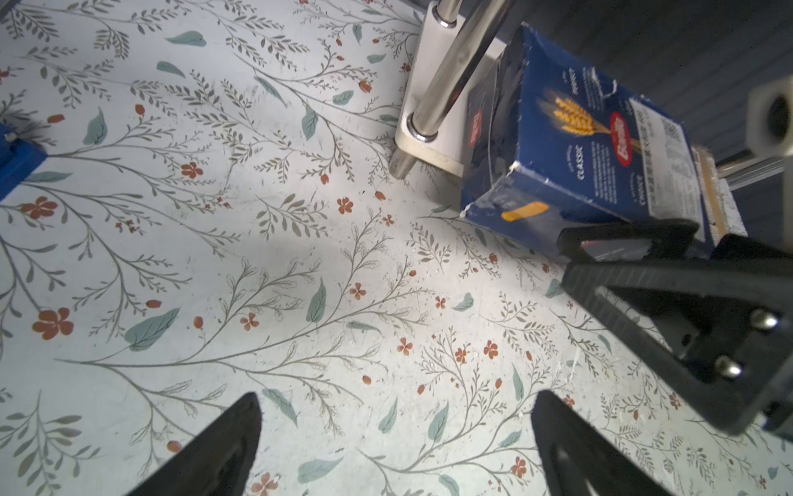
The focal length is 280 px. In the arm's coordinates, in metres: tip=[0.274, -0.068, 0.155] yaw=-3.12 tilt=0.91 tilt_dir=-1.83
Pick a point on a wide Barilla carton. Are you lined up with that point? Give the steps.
Wide Barilla carton: pixel (582, 156)
Where the gripper would land if it went straight down: (331, 389)
Gap right in the image ≈ 0.146 m
Gap up in the image ≈ 0.145 m
Image right, in the arm's axes = (cos(yaw), sin(yaw)) = (cos(-3.12), sin(-3.12)) = (-1.000, -0.022)
Image up, in the arm's axes = (-sin(yaw), cos(yaw)) = (0.022, -1.000)
Move = gap right · image right + gap up · image up = 0.146 · (-1.000, -0.022) + 0.145 · (0.022, -1.000) = (-0.143, -0.148) m
Target = tip + move = (0.274, -0.068) + (-0.143, -0.148) = (0.131, -0.216) m
Distance to move = √((-0.143)² + (-0.148)²) = 0.206 m
Lined up (within 0.02 m)? 0.206 ≥ 0.02, so no
